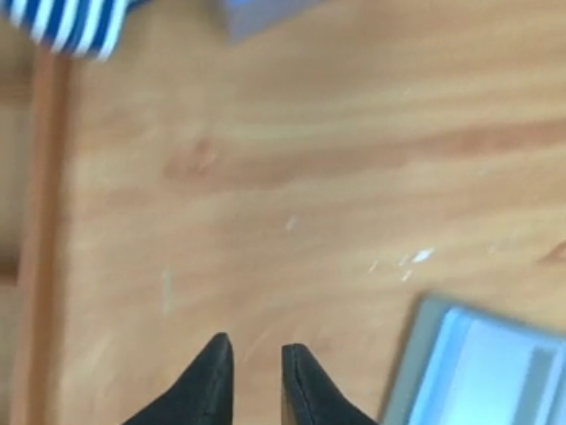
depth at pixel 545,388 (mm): 359
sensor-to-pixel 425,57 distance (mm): 371
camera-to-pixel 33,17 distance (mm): 287
